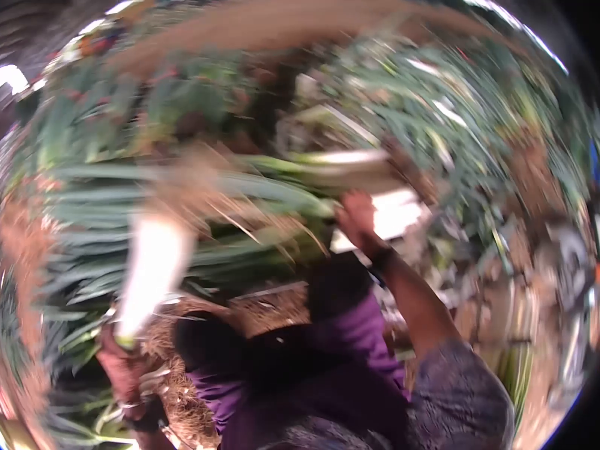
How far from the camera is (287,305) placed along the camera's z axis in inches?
30.36

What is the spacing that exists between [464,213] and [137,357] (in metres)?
1.187

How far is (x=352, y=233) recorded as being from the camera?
0.473 m

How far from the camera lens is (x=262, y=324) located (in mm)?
724

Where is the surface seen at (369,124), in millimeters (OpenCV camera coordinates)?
(298, -414, 869)

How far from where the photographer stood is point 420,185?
52.2 cm

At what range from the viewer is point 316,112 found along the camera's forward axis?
0.917 meters

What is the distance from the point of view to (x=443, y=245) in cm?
80.2

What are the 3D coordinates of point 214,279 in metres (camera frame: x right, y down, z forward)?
(-0.189, 0.124, 0.485)

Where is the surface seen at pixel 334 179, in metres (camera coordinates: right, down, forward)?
(0.091, -0.117, 0.584)

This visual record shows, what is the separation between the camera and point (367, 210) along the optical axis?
0.485m

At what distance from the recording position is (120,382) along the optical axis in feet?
0.711

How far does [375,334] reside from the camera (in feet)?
1.225

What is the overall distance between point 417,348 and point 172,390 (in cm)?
72.0
